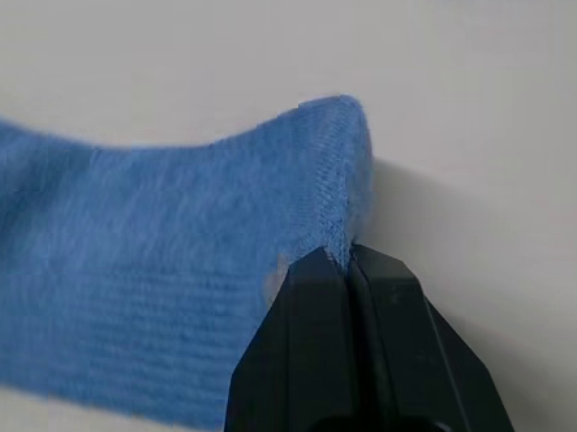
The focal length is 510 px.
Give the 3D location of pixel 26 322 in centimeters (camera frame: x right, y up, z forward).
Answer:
(-6.9, -2.8, 13.5)

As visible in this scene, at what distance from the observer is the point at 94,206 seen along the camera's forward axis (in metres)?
0.149

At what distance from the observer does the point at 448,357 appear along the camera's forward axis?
2.53 inches

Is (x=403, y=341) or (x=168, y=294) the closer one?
(x=403, y=341)

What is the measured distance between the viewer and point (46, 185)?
15.5 cm

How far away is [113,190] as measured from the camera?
150 mm

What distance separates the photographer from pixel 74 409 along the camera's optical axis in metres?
0.119

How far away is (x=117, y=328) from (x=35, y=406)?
0.085 feet

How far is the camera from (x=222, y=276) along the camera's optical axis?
0.123 meters

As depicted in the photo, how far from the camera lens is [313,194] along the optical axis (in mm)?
107

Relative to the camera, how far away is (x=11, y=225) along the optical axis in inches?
5.87

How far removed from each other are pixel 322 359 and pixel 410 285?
0.064 ft

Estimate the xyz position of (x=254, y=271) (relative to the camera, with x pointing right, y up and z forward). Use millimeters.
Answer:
(-8, -13, 120)

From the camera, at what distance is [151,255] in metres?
0.133

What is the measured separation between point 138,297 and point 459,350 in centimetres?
8.6

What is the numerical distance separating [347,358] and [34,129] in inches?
5.96

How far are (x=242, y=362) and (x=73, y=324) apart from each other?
81mm

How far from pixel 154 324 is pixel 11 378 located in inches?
1.63

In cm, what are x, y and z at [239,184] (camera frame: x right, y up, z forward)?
(-1.3, 0.8, 13.6)

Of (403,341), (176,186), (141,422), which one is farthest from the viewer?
(176,186)

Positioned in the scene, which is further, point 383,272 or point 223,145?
point 223,145

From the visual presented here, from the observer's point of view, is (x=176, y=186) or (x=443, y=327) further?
(x=176, y=186)

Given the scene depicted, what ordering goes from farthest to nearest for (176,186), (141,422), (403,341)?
(176,186), (141,422), (403,341)
